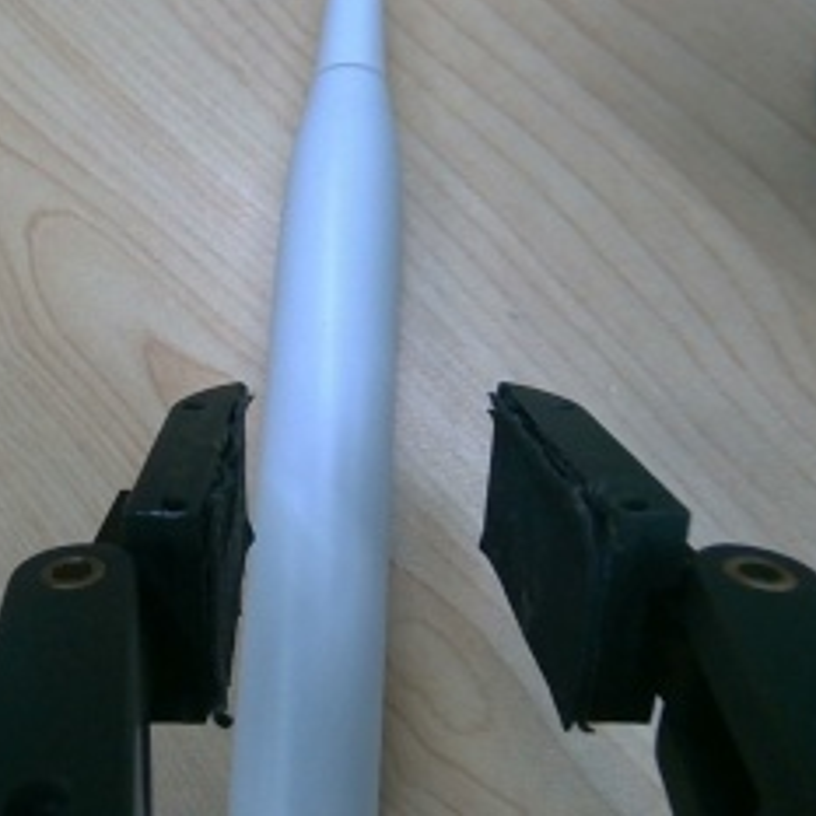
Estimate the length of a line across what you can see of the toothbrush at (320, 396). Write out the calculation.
Actual size ≈ 2.3 cm
Opposite edges: (267, 393), (389, 400)
Size in the image = √((389 - 267)² + (400 - 393)²) = 122 px
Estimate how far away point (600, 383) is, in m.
0.153
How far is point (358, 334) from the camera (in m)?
0.139
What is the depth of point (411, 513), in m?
0.151
